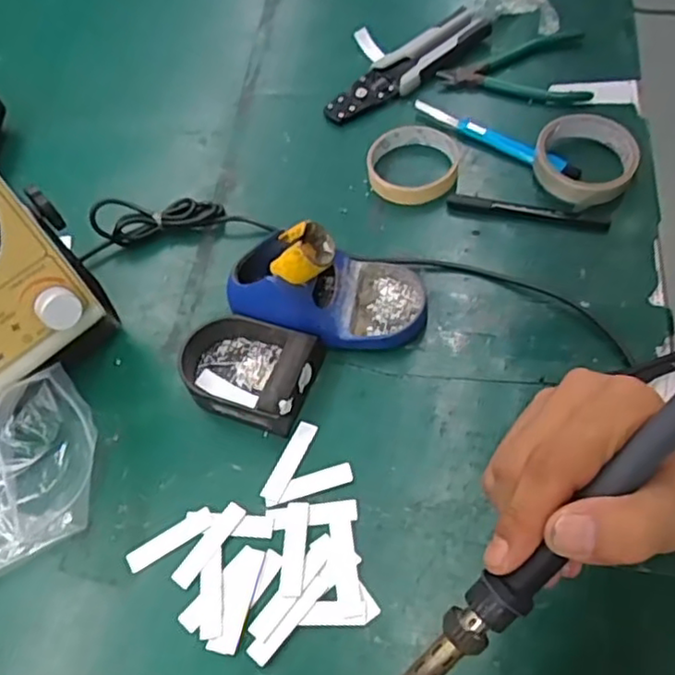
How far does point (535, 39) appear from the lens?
69.1 centimetres

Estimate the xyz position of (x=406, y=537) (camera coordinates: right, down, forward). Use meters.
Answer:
(0.047, 0.137, 0.438)

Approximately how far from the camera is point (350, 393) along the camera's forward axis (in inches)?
19.86

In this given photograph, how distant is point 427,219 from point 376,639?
35.6cm

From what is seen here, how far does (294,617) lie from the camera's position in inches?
16.40

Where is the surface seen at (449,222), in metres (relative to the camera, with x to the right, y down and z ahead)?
(0.099, -0.101, 0.584)

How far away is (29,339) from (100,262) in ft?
0.462

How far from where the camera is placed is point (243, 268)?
1.732 feet

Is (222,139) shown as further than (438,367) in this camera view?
Yes

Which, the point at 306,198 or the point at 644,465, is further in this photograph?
the point at 306,198

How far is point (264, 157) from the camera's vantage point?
2.092 feet

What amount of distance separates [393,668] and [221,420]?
0.217 meters

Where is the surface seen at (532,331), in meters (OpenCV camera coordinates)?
(0.153, -0.004, 0.509)

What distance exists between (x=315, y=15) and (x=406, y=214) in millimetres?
289

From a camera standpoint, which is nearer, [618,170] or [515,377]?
[515,377]

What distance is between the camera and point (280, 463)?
47.8cm

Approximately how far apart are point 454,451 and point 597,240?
0.226 metres

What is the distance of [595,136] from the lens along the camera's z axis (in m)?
0.599

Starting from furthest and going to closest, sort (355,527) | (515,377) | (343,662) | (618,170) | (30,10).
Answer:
(30,10)
(618,170)
(515,377)
(355,527)
(343,662)

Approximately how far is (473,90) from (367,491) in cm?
42.1

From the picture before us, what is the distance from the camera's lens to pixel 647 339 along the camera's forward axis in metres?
0.497

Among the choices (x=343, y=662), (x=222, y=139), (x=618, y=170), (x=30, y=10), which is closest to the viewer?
(x=343, y=662)

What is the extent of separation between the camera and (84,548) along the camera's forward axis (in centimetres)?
46.5
